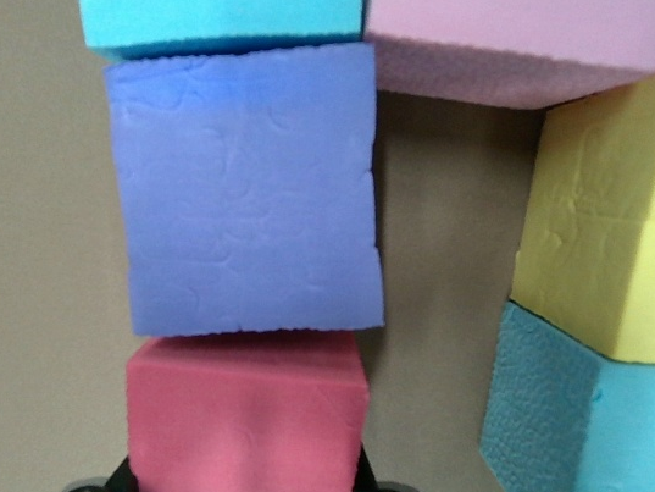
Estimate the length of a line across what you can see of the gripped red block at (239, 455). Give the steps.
Physical size ≈ 5.9 cm
Opposite edges: (128, 455), (359, 455)
Size in pixels = 359 - 128 = 231 px
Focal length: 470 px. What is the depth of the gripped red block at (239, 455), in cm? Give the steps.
Depth = focal length · physical size / size in pixels = 470 · 5.9 / 231 = 12.0 cm
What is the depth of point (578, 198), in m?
0.12
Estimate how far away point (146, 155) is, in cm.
10.4
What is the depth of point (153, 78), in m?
0.10
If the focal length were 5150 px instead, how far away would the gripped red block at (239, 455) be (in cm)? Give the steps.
Depth = focal length · physical size / size in pixels = 5150 · 5.9 / 231 = 131.5 cm
